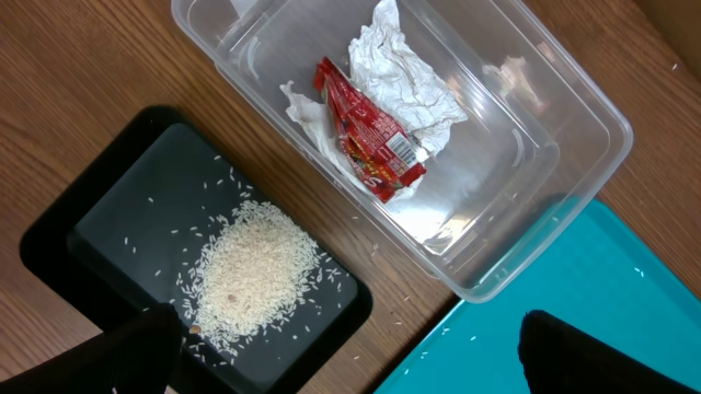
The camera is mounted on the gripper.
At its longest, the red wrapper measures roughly 133 mm.
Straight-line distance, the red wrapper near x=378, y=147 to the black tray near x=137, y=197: 235 mm.
